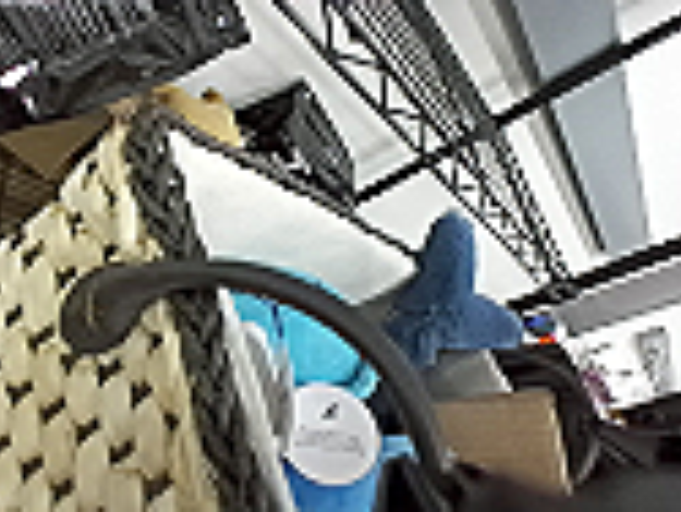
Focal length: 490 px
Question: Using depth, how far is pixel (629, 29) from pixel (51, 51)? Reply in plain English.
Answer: Best guess: 84.4cm.

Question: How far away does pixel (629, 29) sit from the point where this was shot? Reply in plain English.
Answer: Looks like 81.1cm.

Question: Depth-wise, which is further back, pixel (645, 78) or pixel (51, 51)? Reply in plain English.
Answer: Pixel (645, 78) lies farther out.

